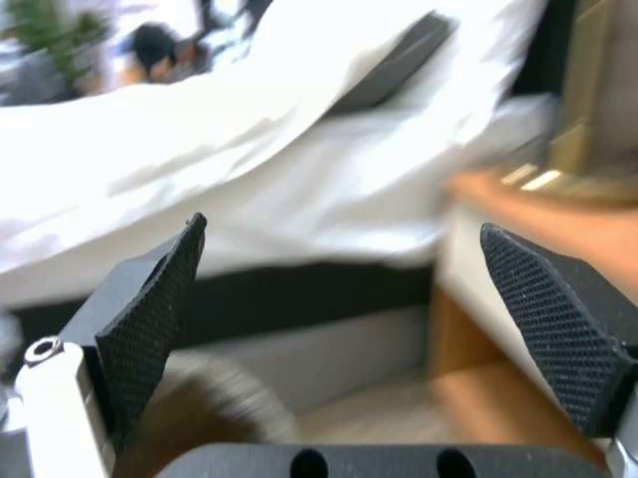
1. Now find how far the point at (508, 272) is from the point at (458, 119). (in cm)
Roughly 56.2 cm.
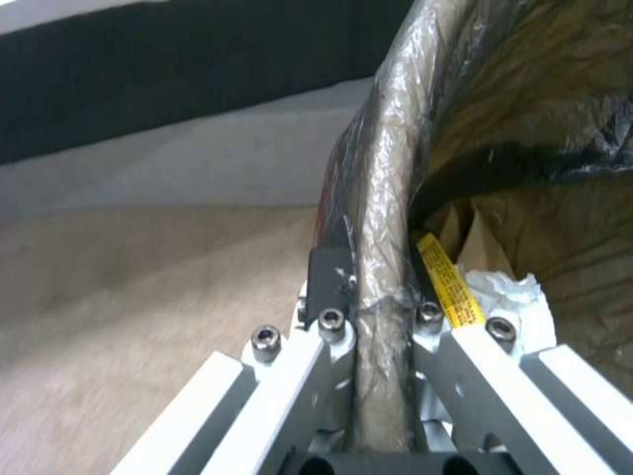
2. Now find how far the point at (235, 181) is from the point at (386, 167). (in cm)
Roughly 45.9 cm.
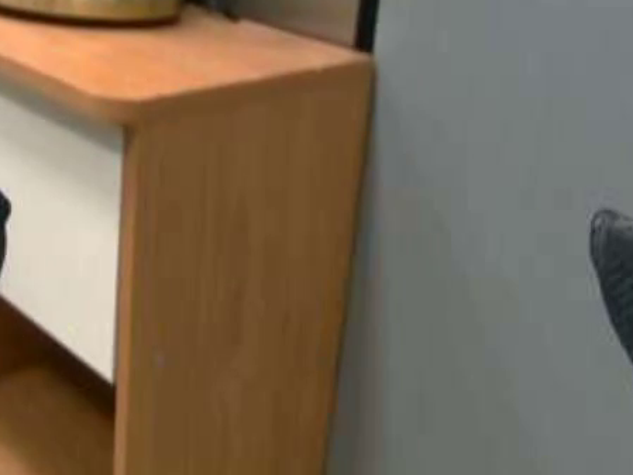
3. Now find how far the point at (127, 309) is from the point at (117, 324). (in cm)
Roughly 1.6 cm.
